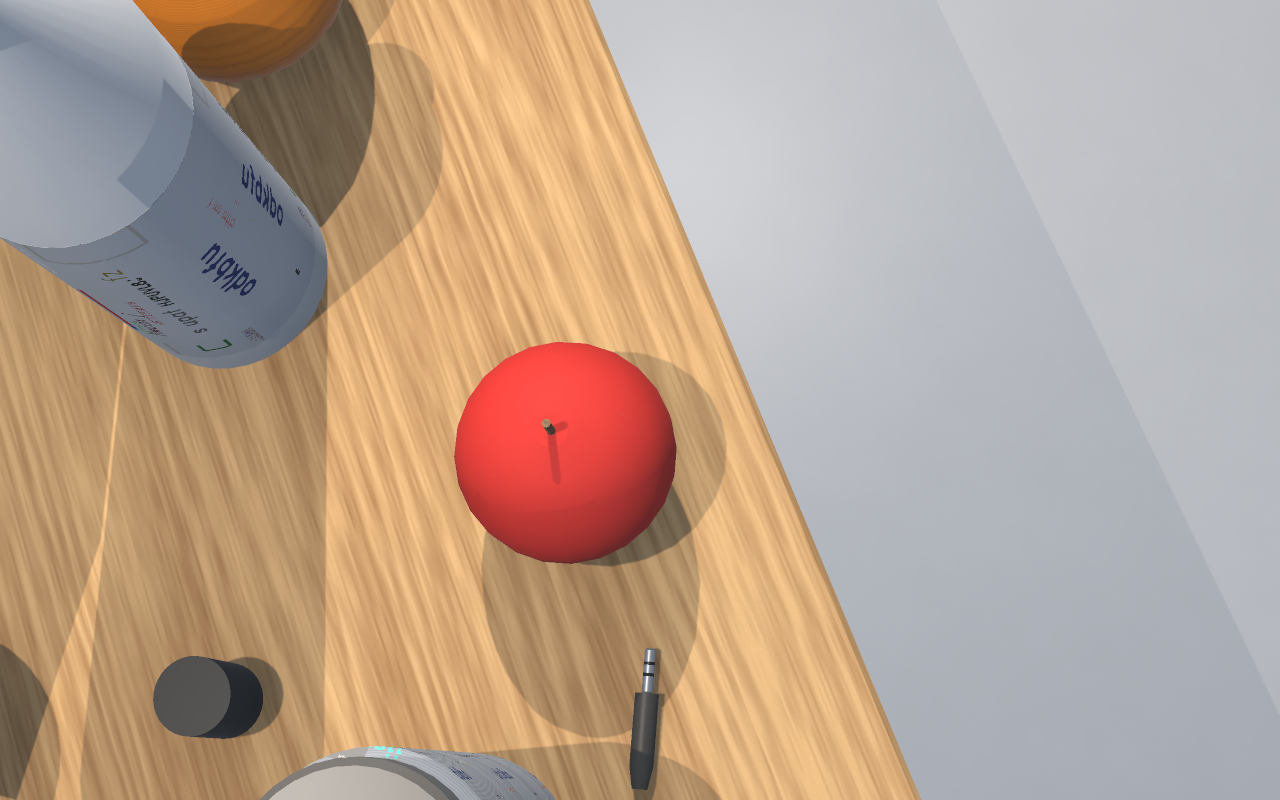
Operator: Can you tell me whether point (x=1154, y=366) or the plug @ (x=644, y=727) is closer to the camera?
Robot: The plug @ (x=644, y=727).
Operator: Could you estimate how far the cap @ (x=207, y=698) is from the camera? Roughly is fine.
Robot: Roughly 480 millimetres.
Operator: How far away does point (x=969, y=278) sit from the point where this was shot? Roughly is fine.
Robot: Its depth is about 1393 millimetres.
Operator: What's the camera depth reading for point (x=1191, y=766)? Roughly is fine.
Robot: It's 1282 millimetres away.
Operator: Could you estimate how much farther point (x=669, y=48) is from the camera than point (x=567, y=532)? Roughly is fine.
Robot: My estimate is 1007 millimetres.
Operator: Distance of point (x=201, y=364) from the lens? Roughly is fine.
Robot: It's roughly 535 millimetres from the lens.
Operator: Let me know the depth of point (x=7, y=261). Roughly is fine.
Robot: Roughly 554 millimetres.
